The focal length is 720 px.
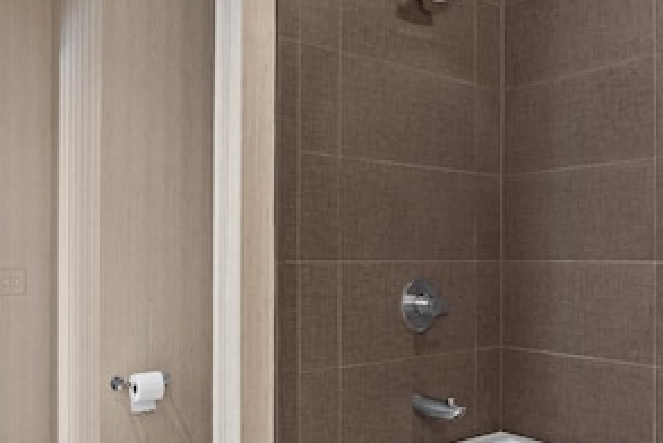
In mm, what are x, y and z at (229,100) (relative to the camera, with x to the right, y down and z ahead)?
(-267, -311, 1859)

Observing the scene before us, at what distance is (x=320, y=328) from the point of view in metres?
1.95

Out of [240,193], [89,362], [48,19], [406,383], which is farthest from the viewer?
[48,19]

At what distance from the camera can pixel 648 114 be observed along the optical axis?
212cm

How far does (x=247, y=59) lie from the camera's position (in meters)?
1.83

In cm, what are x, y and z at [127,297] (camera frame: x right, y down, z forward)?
(-79, 29, 274)

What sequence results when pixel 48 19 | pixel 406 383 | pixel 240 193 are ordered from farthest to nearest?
pixel 48 19 > pixel 406 383 > pixel 240 193

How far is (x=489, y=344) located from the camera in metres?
2.44

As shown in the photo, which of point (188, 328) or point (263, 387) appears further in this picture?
point (188, 328)

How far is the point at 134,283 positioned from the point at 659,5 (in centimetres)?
199

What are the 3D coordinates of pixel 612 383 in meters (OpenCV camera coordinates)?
(0.82, 0.48, 2.19)

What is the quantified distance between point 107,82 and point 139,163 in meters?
0.33

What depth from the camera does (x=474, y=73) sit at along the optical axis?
7.90ft

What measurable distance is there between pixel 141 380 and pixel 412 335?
3.62 ft

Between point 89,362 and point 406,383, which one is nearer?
point 406,383

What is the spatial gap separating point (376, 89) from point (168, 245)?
1.19 metres

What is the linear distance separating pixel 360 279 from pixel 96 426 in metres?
1.31

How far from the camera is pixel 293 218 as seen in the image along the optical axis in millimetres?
1910

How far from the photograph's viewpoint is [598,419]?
2.22 m

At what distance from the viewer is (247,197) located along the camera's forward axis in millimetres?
1820

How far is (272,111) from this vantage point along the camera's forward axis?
1.87 meters

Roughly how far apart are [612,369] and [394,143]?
36.5 inches

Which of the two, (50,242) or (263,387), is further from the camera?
(50,242)
